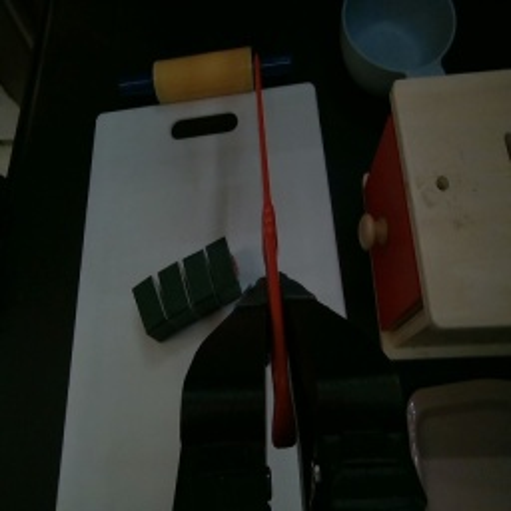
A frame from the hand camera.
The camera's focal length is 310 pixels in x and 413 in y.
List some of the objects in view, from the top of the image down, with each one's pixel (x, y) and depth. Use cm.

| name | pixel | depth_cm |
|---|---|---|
| blue plastic cup | [384, 42] | 38.2 |
| white cutting board | [156, 200] | 35.2 |
| wooden box | [436, 224] | 21.0 |
| green toy block | [222, 268] | 28.6 |
| green toy block | [198, 282] | 28.4 |
| green toy block | [178, 310] | 28.0 |
| green toy block | [154, 320] | 27.9 |
| clear plastic tray | [460, 434] | 26.4 |

